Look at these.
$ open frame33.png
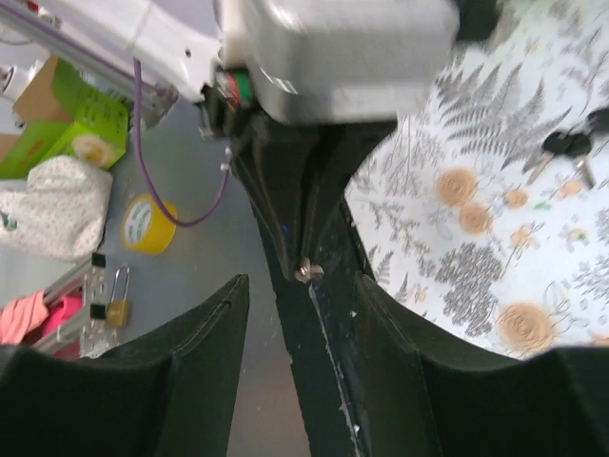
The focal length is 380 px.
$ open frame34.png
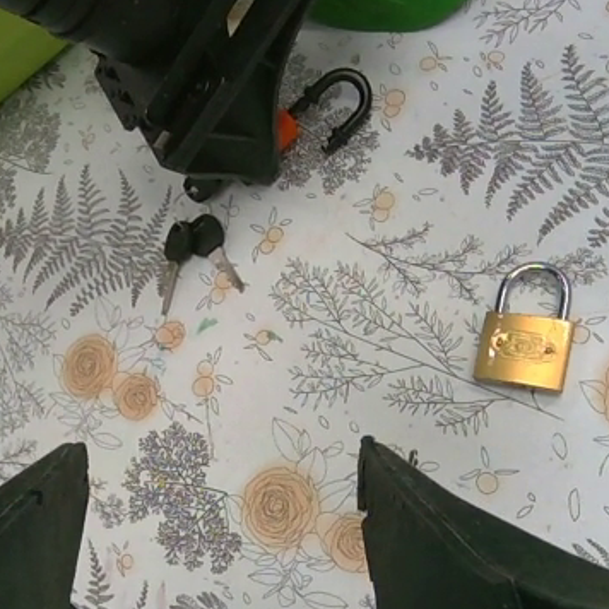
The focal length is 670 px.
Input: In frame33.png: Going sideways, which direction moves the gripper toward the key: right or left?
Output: Right.
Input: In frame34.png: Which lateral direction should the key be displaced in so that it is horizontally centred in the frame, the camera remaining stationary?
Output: Right.
